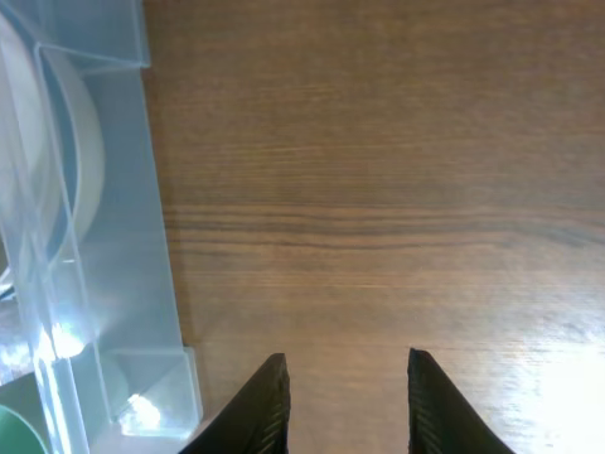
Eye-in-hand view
Can you estimate how far pixel (374, 293) is from pixel (51, 245) (centimetres)?
19.8 cm or so.

Please tell me whether pixel (51, 245) or pixel (358, 284) is farther from the camera.
Pixel (358, 284) lies farther out.

Pixel (335, 428) — depth (centimetres)?
30.7 cm, roughly.

From where this photo was taken, how far away is pixel (204, 51) (centimetres)?
It's about 27.5 cm away.

Tell me how far it is between pixel (358, 284) and pixel (426, 115). [centimetres]
Around 12.0 cm.

Distance from camera to pixel (374, 293): does it exceed 60 cm? Yes or no?
no

Tell me how far it is between pixel (204, 51) and pixel (335, 428). [centimetres]
Roughly 28.4 cm.

